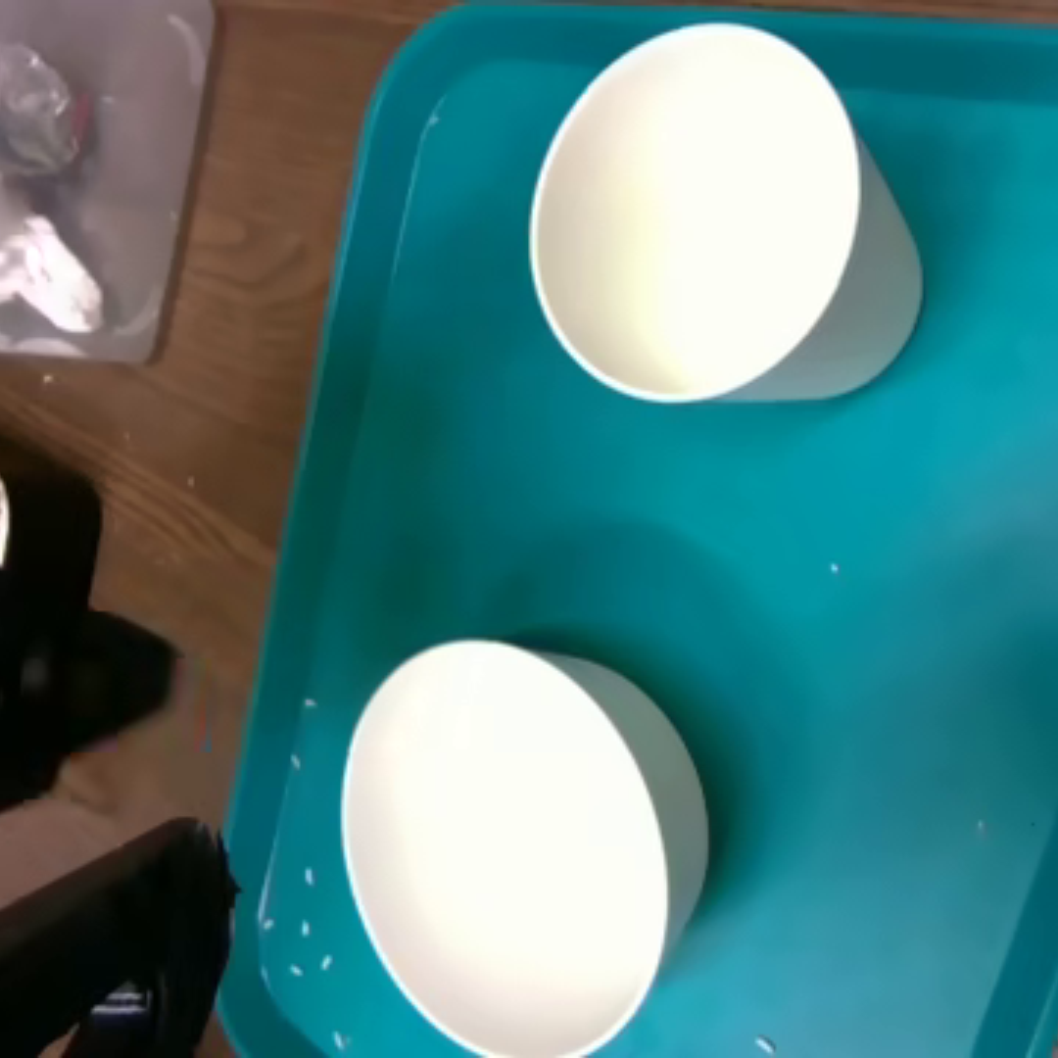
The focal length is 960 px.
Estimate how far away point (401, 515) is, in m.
0.354
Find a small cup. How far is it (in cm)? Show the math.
Position in the image: (724, 251)
Opposite edges: (551, 321), (868, 153)
Apparent span = √((868 - 551)² + (321 - 153)²) = 359 px
Physical span ≈ 7.5 cm
Distance from the camera = focal length · physical span / apparent span = 960 · 7.5 / 359 = 20.1 cm
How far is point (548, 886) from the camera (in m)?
0.295
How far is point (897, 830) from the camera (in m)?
0.260
